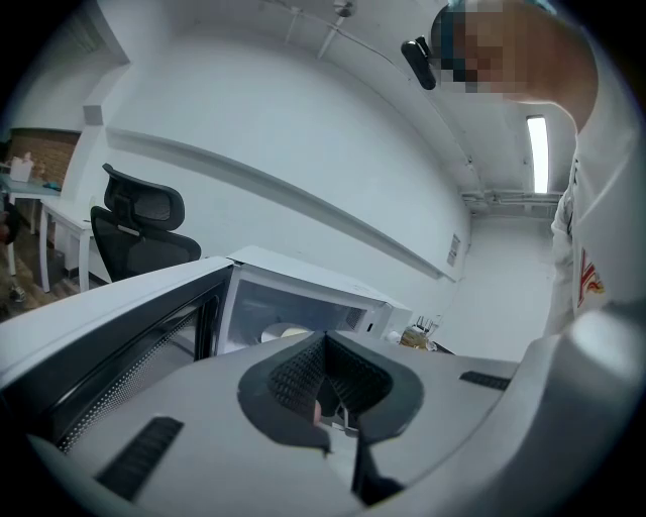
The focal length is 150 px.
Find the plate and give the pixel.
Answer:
[285,332]

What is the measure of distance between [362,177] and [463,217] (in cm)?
254.7

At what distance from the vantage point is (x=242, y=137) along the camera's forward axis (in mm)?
918

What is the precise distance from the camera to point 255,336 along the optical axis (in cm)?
35.7

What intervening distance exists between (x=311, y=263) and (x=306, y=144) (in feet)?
3.476

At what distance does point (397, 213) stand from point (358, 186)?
57.1 cm

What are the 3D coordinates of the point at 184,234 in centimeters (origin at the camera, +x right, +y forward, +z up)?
(-114.2, 99.1, 19.0)

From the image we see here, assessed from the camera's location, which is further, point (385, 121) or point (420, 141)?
point (420, 141)

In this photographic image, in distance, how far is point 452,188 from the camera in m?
2.024

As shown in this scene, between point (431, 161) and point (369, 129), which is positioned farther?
point (431, 161)

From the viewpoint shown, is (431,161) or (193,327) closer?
(193,327)

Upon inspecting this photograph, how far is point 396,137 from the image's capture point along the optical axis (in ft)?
4.685

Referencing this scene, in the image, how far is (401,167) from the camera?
1514mm

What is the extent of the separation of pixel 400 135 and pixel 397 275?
1.781 metres

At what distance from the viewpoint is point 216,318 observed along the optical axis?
19.6 centimetres

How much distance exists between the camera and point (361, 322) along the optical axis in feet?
1.115

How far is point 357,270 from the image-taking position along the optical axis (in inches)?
65.37

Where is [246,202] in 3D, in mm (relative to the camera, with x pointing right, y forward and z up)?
(-639, 1156, 464)
